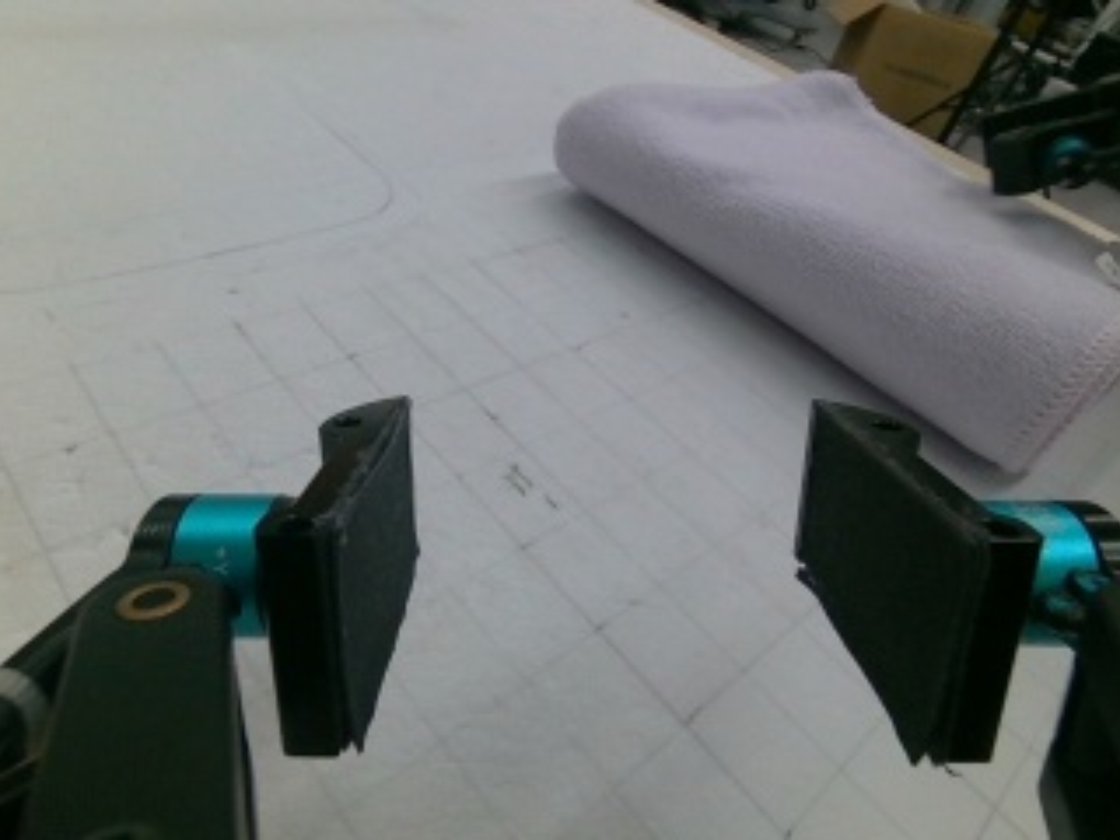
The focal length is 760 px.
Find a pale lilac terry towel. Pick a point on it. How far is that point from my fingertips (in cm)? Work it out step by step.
Where the fingertips would meet: at (600, 470), depth ≈ 11.4 cm
Pale lilac terry towel: at (992, 313), depth ≈ 20.4 cm
Ahead = object depth − fingertip depth = 20.4 − 11.4 = 9.0 cm
Right of the fingertips ≈ 11.4 cm
Down from the fingertips ≈ -3.6 cm
Distance = √(ahead² + right² + down²) = √(9.0² + 11.4² + (-3.6)²) = 15.0 cm
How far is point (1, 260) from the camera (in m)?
0.195
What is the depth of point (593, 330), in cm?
23.1
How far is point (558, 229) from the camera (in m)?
0.272
